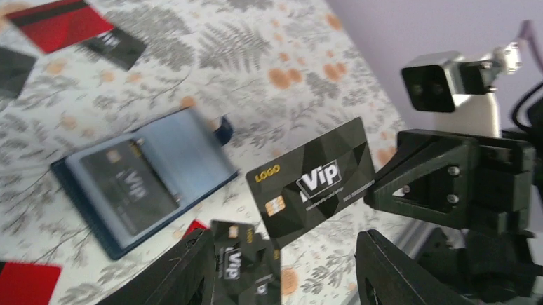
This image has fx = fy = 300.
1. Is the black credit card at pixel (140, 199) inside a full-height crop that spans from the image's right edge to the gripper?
No
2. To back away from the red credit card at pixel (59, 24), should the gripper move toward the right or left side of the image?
Right
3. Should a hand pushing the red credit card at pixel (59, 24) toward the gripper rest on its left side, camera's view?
Yes
